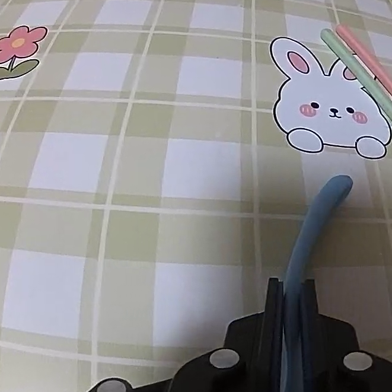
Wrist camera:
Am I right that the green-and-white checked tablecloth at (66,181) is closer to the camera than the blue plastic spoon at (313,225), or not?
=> nope
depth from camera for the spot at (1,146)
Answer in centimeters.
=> 17.2 centimeters
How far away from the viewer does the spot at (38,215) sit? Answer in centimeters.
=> 15.5 centimeters
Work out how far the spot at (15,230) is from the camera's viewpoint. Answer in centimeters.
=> 15.1 centimeters
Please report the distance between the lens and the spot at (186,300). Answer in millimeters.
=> 140 millimeters
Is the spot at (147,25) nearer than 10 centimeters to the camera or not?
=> nope
